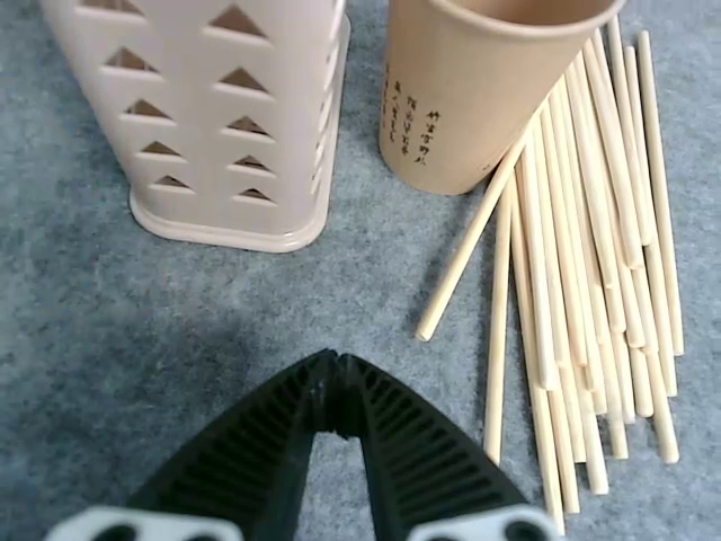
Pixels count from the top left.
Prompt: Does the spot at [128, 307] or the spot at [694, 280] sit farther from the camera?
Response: the spot at [694, 280]

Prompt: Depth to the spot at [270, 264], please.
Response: 7 inches

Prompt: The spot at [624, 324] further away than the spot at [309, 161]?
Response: yes

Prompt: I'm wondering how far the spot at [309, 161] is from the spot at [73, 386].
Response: 4 inches

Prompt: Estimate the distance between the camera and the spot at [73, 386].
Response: 6 inches

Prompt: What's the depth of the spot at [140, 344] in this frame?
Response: 6 inches

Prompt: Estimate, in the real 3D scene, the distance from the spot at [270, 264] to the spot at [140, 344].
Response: 2 inches

